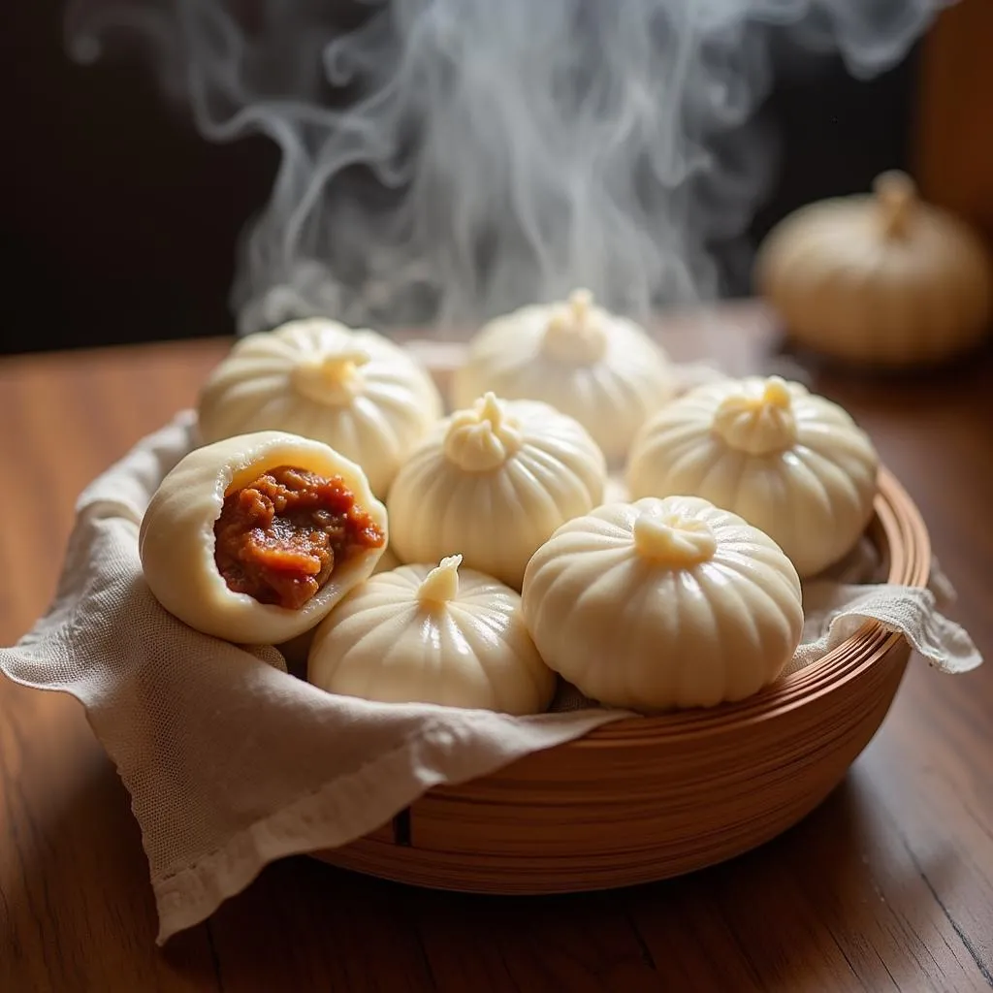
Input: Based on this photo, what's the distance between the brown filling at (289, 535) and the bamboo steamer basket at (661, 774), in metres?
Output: 0.125
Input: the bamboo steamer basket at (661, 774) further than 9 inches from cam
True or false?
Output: true
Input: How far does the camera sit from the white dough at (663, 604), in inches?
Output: 21.6
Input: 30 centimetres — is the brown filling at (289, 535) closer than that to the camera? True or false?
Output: false
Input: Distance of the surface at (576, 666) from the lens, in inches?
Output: 21.9
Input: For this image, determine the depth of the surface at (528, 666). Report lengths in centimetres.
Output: 57.1
